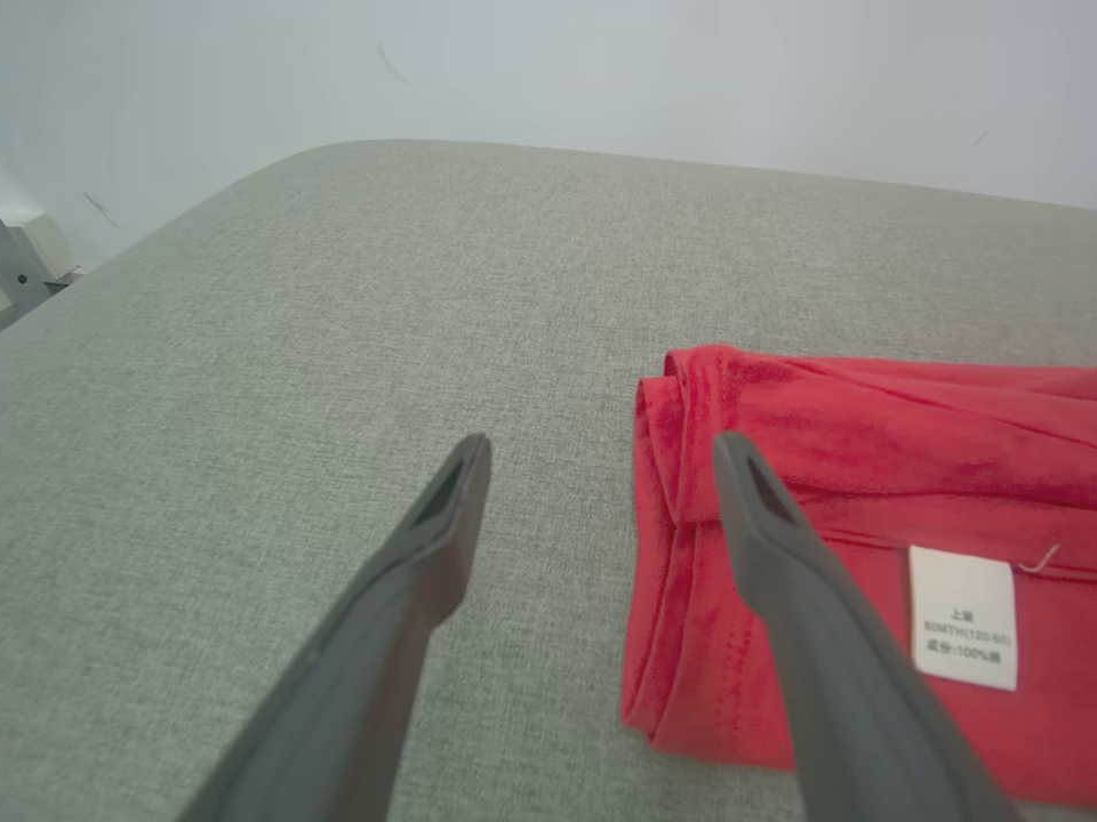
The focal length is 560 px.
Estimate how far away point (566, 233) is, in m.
0.28
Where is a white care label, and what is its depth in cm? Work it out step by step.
Location: (963, 601)
Edges: (963, 555), (963, 681)
Size in pixels = 681 - 555 = 126 px
Physical size ≈ 3.4 cm
Distance from the camera = focal length · physical size / size in pixels = 560 · 3.4 / 126 = 15.1 cm
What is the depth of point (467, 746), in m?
0.13
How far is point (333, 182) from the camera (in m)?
0.35
